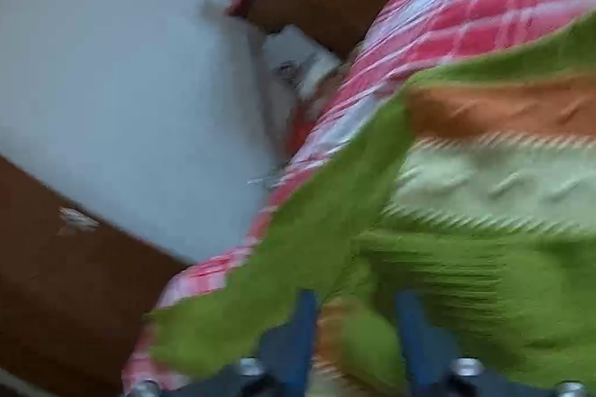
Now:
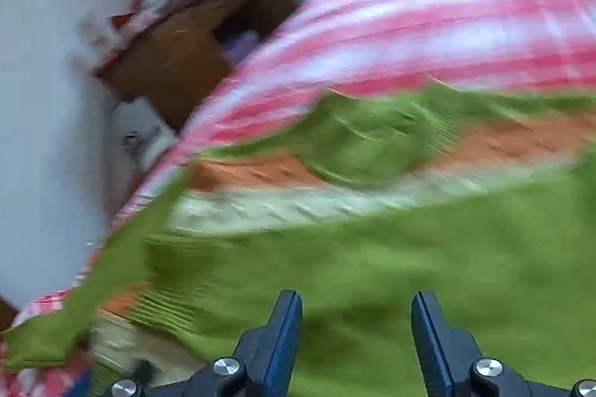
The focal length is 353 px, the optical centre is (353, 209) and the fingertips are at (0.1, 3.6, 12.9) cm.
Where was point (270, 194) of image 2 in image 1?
[586, 156]
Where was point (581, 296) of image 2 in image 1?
out of view
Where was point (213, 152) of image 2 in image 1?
[438, 72]
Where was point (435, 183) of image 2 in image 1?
out of view
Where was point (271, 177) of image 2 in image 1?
[573, 121]
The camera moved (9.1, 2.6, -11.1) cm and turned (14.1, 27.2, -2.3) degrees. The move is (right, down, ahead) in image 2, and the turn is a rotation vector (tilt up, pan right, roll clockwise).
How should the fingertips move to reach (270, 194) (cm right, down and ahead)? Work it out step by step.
Match in image 1: (586, 156)
Lens distortion: too large to triangulate
Depth by eye ≈ 26.0 cm
Right of the camera ≈ -6.3 cm
Down from the camera ≈ -1.1 cm
Offset = (right, down, depth) - fingertips = (-6.3, -1.1, 26.0) - (0.1, 3.6, 12.9) = (-6.4, -4.7, 13.1) cm
Is that point where the fingertips would close? no
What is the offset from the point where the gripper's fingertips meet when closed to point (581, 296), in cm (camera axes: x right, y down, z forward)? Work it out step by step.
Match in image 1: out of view, so can't triangulate
Depth by eye ≈ 11.8 cm
Right of the camera ≈ 9.2 cm
Down from the camera ≈ 3.5 cm
Offset = (right, down, depth) - fingertips = (9.2, 3.5, 11.8) - (0.1, 3.6, 12.9) = (9.1, -0.1, -1.1) cm
Is that point where the fingertips would close? no
